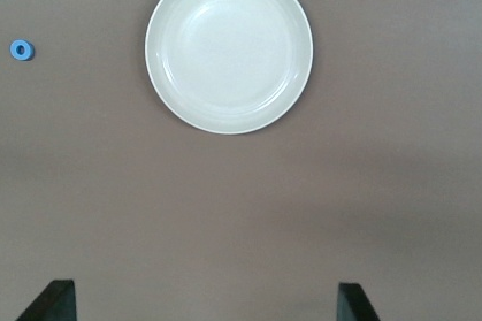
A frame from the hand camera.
In the gripper's own frame, what is the left/right and up/down move toward the beige plate @ <229, 48>? Answer in inches. Number only. Positive means right and up.
0.1, 4.5
If we only count the gripper's forward direction, how far is the beige plate @ <229, 48> from the fingertips? Answer in inches. Number only.
15.7
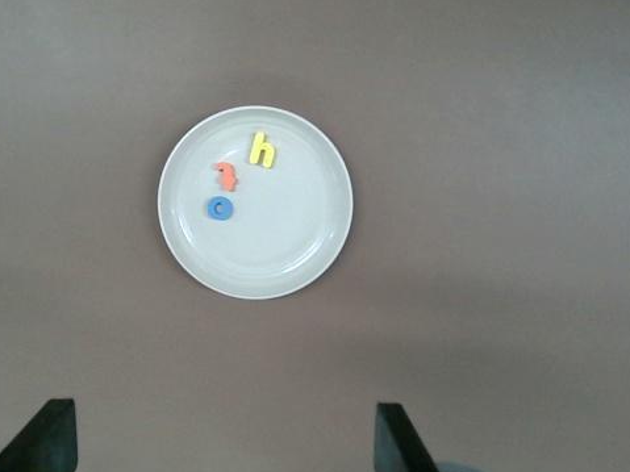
If we only count the gripper's forward direction, how far is the beige plate @ <274, 246> from the fingertips? Answer in inches. Number only.
15.1
